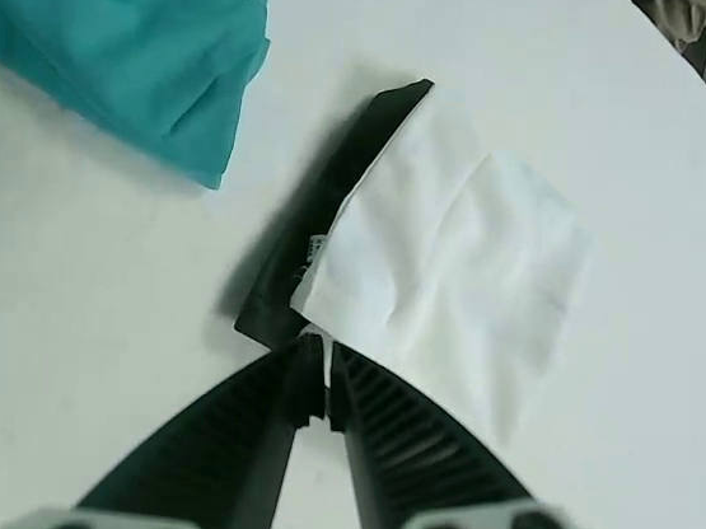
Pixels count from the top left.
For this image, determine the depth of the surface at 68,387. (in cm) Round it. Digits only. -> 23
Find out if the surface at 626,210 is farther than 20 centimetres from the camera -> yep
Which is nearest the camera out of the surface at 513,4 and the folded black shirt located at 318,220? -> folded black shirt located at 318,220
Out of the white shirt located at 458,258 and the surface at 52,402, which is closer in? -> surface at 52,402
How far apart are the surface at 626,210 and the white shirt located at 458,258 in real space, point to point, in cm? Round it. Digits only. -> 19
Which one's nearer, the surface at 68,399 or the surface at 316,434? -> surface at 68,399
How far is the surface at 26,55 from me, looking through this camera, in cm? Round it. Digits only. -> 22
